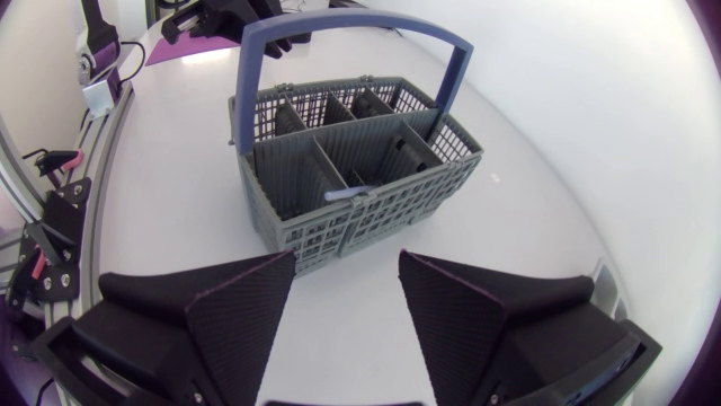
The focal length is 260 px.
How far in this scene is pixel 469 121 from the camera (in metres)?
0.526

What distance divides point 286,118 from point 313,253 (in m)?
0.133

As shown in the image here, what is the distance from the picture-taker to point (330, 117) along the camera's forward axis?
0.918 feet

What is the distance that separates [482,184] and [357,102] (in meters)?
0.256

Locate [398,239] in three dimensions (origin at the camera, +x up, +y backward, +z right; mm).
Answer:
(-58, -294, 56)

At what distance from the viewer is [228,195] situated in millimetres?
282

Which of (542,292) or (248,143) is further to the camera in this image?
(248,143)

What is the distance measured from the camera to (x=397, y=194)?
19.8cm

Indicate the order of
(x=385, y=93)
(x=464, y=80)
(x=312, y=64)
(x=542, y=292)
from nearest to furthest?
(x=542, y=292) → (x=385, y=93) → (x=312, y=64) → (x=464, y=80)

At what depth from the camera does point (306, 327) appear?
0.695 ft

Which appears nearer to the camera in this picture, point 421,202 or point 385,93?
point 421,202

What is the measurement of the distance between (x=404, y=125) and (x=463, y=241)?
0.569 feet

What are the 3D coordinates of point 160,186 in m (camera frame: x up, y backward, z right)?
(0.005, -0.266, -0.246)

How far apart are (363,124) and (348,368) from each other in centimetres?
22.6

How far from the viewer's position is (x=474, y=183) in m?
0.390

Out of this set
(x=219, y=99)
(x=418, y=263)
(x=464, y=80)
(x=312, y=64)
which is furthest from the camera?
(x=464, y=80)

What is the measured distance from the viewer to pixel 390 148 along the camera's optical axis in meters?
0.274

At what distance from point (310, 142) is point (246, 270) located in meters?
0.151

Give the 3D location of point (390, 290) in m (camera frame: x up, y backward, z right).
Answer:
(-0.105, -0.252, 0.042)

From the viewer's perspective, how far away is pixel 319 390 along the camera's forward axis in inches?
6.89

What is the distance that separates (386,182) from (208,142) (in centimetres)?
25.7

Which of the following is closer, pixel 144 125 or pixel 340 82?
pixel 340 82

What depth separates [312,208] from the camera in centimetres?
23.7
